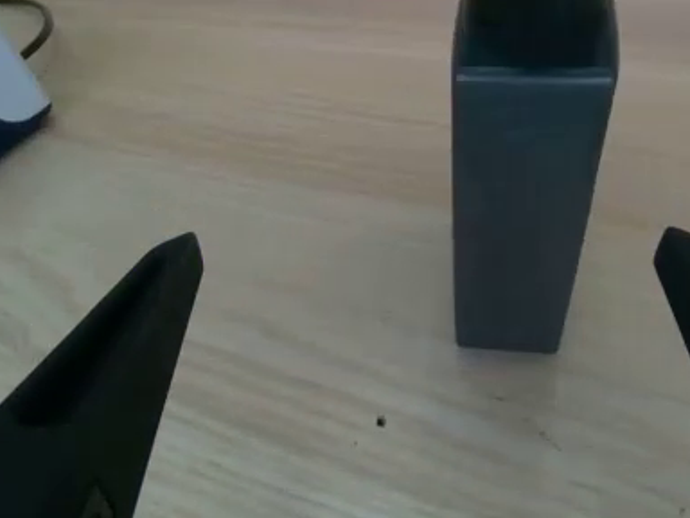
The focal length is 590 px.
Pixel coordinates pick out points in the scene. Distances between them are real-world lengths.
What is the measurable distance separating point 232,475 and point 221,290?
7.8 cm

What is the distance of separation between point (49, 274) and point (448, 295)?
166 mm

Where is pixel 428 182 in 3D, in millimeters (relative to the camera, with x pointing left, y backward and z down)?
(-38, -268, -35)

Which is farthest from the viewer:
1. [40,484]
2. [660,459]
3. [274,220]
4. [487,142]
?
[274,220]

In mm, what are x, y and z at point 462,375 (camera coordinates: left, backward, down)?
(-40, -200, 40)

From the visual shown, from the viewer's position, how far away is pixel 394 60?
1.130 ft

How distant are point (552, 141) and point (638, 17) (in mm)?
283

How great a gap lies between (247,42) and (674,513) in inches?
13.48

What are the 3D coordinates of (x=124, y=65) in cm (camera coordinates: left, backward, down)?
(13.6, -38.0, -12.0)

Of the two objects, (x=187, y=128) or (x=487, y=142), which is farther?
(x=187, y=128)

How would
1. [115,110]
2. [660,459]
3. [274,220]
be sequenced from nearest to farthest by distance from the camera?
[660,459] < [274,220] < [115,110]

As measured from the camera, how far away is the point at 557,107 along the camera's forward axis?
0.402 ft

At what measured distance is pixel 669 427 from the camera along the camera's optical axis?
0.177 metres

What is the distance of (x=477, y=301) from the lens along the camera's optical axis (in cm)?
17.9

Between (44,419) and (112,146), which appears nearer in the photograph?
(44,419)

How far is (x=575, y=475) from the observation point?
17.2cm

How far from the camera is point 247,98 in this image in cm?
33.4

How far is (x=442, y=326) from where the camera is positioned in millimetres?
214

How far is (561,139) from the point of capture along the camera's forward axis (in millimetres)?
128

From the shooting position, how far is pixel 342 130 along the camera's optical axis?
303 millimetres

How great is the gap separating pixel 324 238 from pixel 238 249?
0.037m

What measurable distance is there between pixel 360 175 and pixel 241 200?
5.5 centimetres
